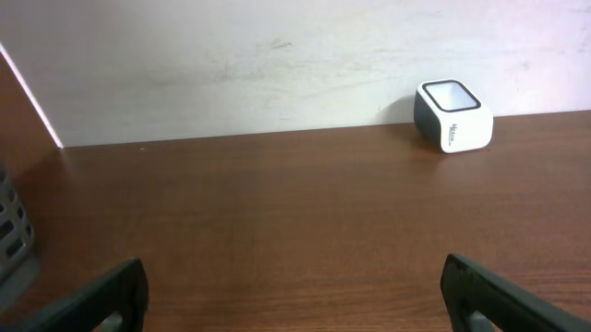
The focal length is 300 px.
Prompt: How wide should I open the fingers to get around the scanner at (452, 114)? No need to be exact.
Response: Approx. 5 inches.

